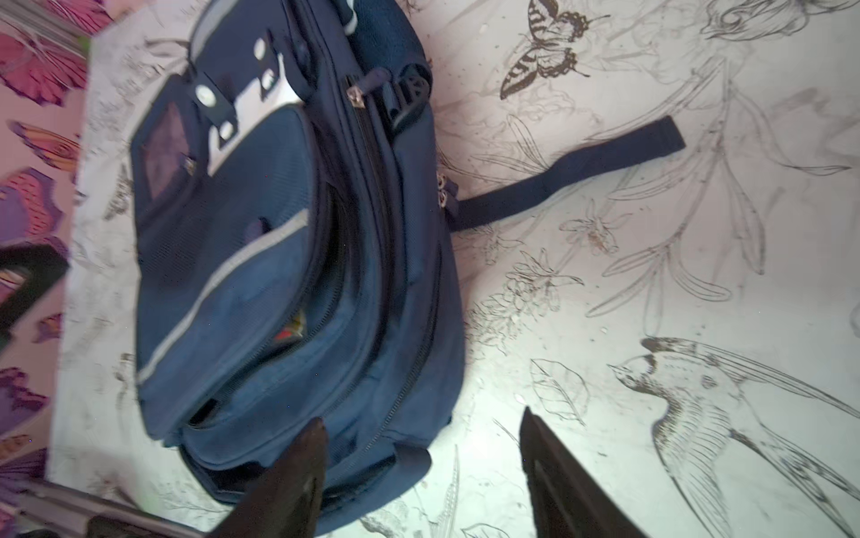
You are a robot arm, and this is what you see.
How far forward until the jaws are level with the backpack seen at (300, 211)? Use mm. 103 millimeters
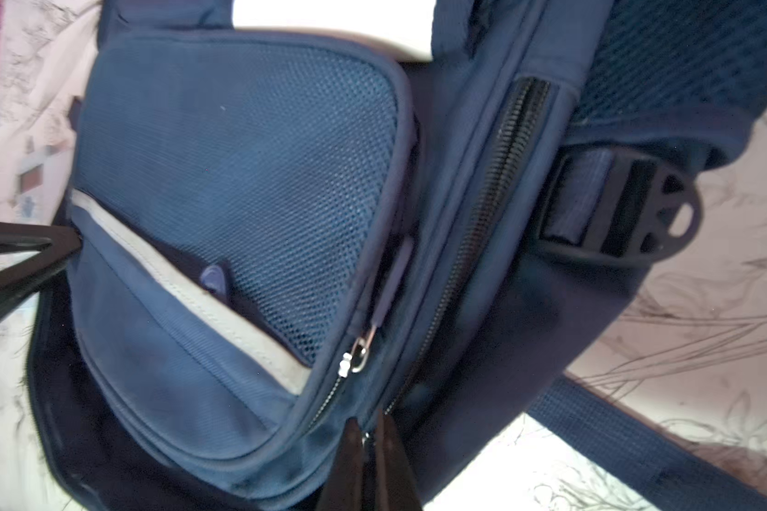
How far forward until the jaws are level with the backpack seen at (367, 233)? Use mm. 29 millimeters
